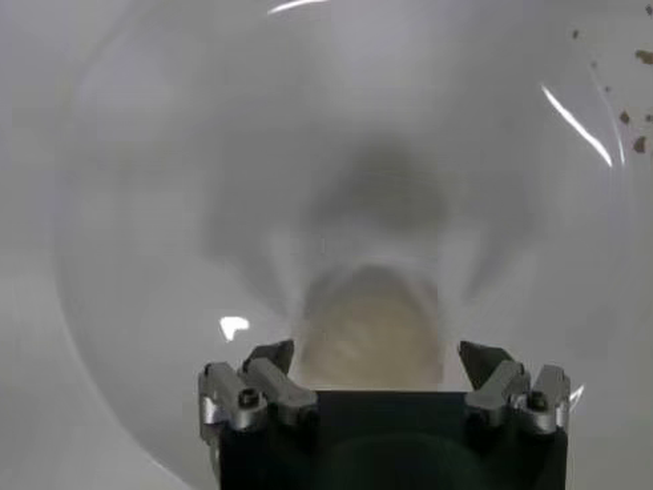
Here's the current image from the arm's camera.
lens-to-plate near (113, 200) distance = 0.232 m
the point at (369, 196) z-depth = 0.253 m
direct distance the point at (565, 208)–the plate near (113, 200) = 0.254 m
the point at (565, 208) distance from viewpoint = 0.252 m
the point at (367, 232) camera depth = 0.254 m
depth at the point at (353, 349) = 0.252 m
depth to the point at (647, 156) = 0.268 m
